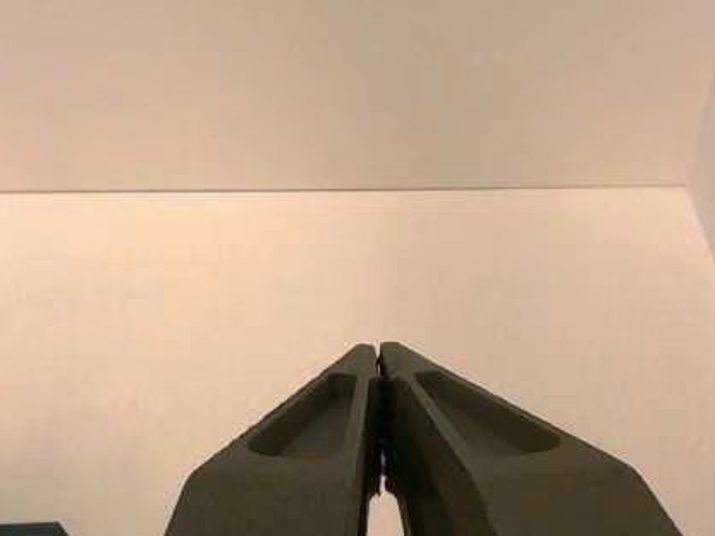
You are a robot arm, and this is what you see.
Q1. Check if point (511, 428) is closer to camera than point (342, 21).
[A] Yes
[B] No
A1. [A]

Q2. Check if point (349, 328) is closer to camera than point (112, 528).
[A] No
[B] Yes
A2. [A]

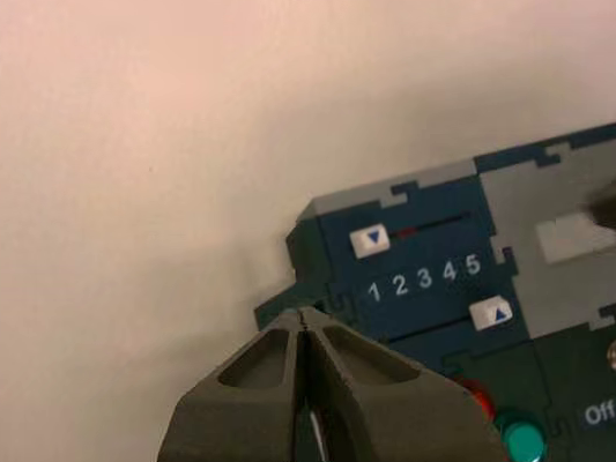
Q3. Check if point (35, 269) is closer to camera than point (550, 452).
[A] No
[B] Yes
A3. [A]

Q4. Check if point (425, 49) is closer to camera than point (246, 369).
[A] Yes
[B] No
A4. [B]

